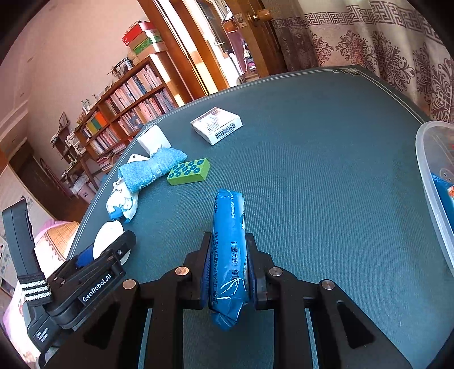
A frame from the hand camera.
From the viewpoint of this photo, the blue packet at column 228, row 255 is 9.0 centimeters away.
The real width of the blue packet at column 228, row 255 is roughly 1.9 centimeters.
